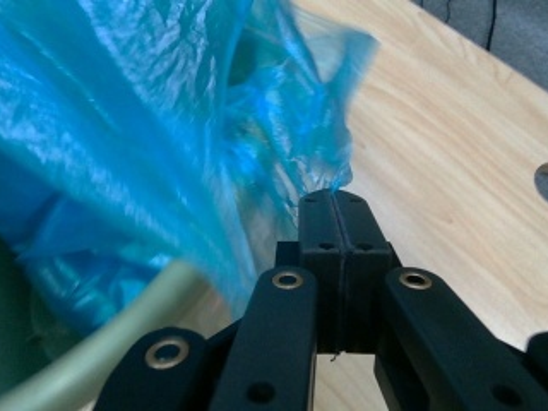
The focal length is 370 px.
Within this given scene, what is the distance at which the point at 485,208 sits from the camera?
30.3 cm

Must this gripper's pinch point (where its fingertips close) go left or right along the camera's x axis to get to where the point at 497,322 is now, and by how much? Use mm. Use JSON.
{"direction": "right", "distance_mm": 149}

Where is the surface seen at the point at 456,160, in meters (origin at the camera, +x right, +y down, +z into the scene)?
(0.164, -0.041, 0.325)

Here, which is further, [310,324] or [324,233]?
[324,233]

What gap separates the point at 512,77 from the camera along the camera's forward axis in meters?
0.368

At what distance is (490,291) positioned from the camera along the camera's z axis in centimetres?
27.2

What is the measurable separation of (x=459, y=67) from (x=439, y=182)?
145 mm

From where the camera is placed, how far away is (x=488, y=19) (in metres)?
1.298

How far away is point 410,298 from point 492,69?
400mm

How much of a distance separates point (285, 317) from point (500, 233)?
0.293 metres

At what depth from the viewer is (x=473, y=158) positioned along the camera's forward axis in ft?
1.066

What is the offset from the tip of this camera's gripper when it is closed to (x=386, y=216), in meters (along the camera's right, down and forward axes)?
(0.079, 0.001, 0.192)

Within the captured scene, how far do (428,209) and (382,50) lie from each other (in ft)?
0.622

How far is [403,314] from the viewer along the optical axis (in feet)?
0.208

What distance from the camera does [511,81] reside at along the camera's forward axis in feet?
1.198

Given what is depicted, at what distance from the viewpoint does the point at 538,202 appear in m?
0.303

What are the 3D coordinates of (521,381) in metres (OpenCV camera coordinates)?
(0.033, 0.023, 0.047)

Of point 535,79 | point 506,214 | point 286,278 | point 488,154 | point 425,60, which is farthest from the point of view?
point 535,79

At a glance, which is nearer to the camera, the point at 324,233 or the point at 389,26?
the point at 324,233

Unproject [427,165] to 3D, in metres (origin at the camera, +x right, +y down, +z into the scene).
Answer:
(0.136, -0.036, 0.324)

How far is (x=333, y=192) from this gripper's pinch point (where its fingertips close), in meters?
0.019

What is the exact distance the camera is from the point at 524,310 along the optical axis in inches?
10.40

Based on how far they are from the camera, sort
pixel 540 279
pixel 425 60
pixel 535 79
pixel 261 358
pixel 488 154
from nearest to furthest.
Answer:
pixel 261 358
pixel 540 279
pixel 488 154
pixel 425 60
pixel 535 79

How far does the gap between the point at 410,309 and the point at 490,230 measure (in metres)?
0.277

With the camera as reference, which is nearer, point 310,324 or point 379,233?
point 310,324

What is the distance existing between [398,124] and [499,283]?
0.536 ft

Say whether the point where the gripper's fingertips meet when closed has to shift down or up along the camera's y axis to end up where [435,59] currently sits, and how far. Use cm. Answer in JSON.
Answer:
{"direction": "up", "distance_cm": 16.3}
